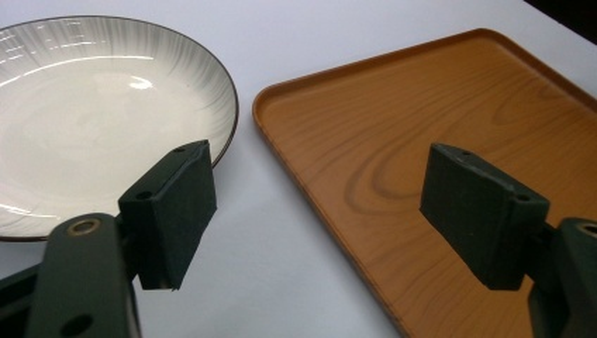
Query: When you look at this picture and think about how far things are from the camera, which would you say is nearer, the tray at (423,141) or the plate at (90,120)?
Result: plate
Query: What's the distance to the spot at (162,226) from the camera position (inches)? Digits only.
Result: 3
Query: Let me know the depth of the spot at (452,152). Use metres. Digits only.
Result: 0.10
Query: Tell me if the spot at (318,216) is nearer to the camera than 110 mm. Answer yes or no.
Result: no
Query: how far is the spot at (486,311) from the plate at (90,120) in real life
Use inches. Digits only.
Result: 12
